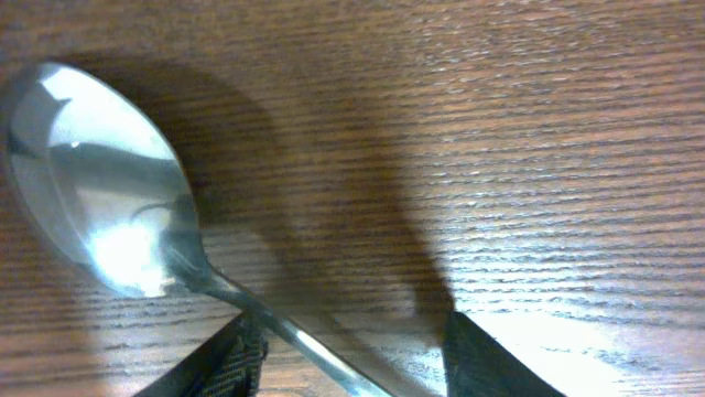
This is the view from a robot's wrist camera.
The vector from the spoon at (99, 189) to pixel (240, 32) has a length of 50 millimeters.
Along the camera's viewing axis, the spoon at (99, 189) is 84 millimeters out.
The depth of pixel (240, 32) is 83 millimeters.
Measured in 3D, the distance from pixel (581, 107) to pixel (170, 28) is 99 millimeters.
The distance from the camera to pixel (60, 89) is 80 millimeters.
The range from the camera to pixel (581, 107) is 85 millimeters.
The picture puts pixel (64, 184) at a depth of 84 millimeters.
From where the picture was taken, pixel (36, 322) is about 100 millimeters away.
